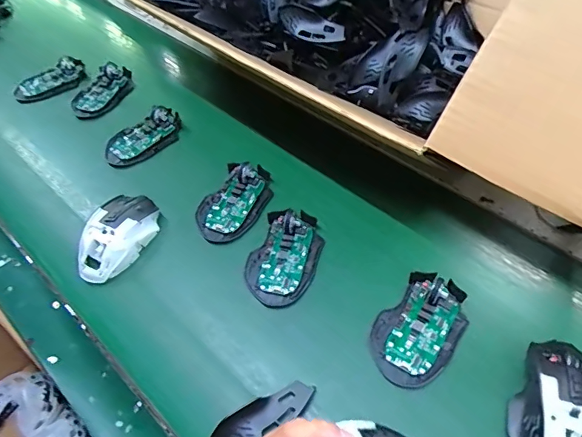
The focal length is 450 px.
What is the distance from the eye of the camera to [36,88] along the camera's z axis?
74.1cm

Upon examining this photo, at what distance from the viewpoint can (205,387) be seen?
42.4 cm

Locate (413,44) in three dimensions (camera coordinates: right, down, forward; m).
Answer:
(0.143, -0.204, 0.535)

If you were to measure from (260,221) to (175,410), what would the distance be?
0.22m

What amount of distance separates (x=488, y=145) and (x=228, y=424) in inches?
12.78

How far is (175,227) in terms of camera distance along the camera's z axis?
0.55 meters

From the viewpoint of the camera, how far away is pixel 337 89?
56.2 cm

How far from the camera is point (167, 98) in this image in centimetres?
92.7

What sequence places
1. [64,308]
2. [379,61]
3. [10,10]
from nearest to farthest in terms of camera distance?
[64,308]
[379,61]
[10,10]

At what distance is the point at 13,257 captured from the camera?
1.754 feet

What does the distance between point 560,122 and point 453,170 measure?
0.606 feet

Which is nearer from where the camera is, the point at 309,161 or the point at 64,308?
the point at 64,308

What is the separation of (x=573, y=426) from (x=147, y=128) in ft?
1.90

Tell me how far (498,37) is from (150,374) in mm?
428

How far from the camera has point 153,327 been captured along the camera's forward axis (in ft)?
1.53

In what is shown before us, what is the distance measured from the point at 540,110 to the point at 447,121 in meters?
0.07

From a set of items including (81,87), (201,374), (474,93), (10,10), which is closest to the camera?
(474,93)

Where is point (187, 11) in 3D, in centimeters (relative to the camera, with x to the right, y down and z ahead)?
(-14.7, -29.3, 64.4)

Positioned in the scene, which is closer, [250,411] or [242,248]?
[250,411]

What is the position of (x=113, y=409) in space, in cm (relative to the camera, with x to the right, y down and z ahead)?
(-16.5, 17.8, 41.6)

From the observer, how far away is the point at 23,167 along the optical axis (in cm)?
65.6

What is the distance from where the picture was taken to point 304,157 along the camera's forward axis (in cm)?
78.4

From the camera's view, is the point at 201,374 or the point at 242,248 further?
the point at 242,248
